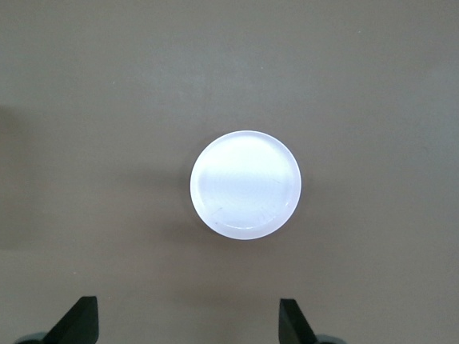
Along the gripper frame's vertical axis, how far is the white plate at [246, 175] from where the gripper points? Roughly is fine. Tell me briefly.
The gripper should go 5 cm up.
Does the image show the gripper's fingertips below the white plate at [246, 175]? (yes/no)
Yes.
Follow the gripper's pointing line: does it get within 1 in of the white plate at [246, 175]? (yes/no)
No
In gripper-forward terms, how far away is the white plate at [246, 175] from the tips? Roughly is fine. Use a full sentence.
The along-axis distance from the fingertips to the white plate at [246, 175] works out to 37 cm.
